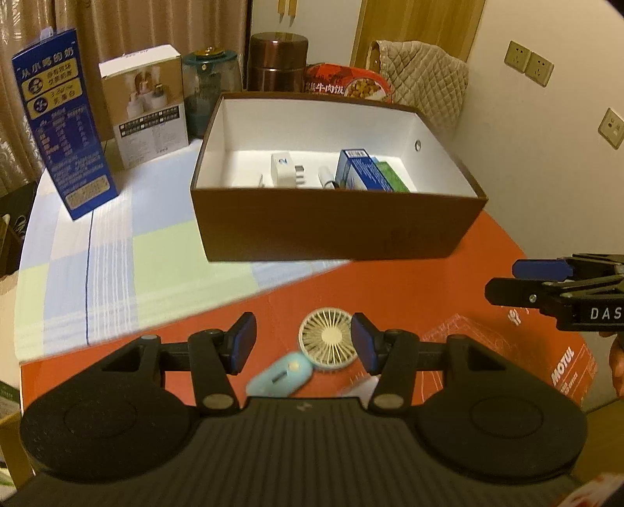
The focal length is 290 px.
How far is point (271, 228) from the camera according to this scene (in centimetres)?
30.7

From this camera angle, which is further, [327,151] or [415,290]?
[327,151]

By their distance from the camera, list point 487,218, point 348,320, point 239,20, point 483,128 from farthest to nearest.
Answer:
point 239,20 → point 483,128 → point 487,218 → point 348,320

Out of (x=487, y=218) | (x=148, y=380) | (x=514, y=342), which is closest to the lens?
(x=148, y=380)

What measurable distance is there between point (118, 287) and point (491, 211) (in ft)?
3.662

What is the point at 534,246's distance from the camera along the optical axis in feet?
2.550

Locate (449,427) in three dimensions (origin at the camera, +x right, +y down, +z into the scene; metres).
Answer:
(0.031, 0.038, 0.048)

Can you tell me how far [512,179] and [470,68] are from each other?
419mm

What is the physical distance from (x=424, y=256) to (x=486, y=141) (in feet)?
2.468

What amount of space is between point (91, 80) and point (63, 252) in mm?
1094

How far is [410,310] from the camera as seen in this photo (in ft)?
1.104

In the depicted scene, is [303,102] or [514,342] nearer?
[514,342]

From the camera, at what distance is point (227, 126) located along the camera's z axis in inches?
17.74

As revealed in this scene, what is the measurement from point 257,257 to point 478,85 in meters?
0.972

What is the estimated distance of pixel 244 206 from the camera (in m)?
0.276

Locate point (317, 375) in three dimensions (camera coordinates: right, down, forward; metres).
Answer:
(0.014, 0.129, 0.276)

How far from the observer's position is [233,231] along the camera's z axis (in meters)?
0.304

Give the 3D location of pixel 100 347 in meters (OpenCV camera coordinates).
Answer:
(-0.231, 0.112, 0.256)

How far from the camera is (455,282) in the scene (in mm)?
369

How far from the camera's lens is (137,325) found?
28.0 centimetres

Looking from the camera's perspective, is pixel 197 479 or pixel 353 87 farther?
pixel 353 87

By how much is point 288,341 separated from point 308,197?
151 millimetres

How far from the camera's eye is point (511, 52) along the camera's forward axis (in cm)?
59.0
